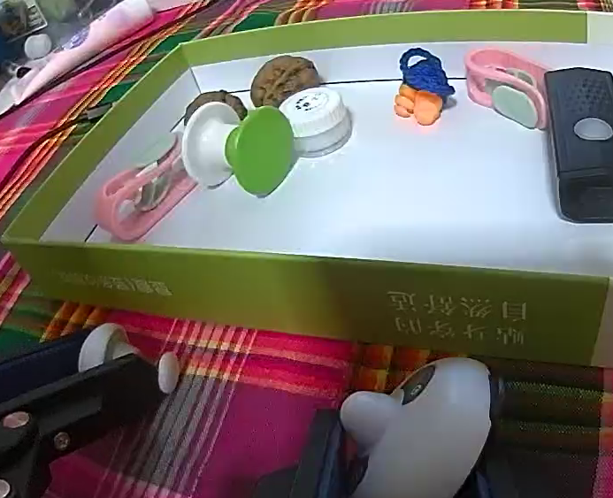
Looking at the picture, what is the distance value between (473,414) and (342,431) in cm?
3.0

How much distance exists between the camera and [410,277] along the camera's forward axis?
0.391 feet

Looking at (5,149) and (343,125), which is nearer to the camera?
(343,125)

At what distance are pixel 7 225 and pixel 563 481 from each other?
294mm

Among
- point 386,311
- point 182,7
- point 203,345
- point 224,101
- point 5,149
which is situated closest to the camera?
point 386,311

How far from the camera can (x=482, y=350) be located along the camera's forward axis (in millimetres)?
132

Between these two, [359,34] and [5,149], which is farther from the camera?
[5,149]

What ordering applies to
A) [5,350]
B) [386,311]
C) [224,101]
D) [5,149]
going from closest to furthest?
1. [386,311]
2. [5,350]
3. [224,101]
4. [5,149]

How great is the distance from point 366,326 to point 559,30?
0.151 meters

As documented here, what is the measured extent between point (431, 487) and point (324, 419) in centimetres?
2.9

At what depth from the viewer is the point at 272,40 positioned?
255 millimetres

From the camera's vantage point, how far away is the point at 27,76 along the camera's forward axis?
43.5 cm

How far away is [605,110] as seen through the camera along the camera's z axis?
0.156 meters

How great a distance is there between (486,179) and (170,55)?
0.176 m

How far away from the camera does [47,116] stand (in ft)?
1.223

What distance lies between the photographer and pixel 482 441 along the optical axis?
3.62 inches

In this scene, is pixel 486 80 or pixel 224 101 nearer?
pixel 486 80

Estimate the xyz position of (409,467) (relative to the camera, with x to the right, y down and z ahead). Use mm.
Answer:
(19, 41, 95)

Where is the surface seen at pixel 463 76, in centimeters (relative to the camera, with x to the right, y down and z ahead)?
(6.8, -7.8, 22.9)

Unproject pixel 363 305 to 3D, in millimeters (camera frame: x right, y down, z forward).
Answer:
(14, 14, 135)

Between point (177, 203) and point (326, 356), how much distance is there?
0.358 ft

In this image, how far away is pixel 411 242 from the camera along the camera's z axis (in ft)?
0.565

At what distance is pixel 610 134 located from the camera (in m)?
0.148
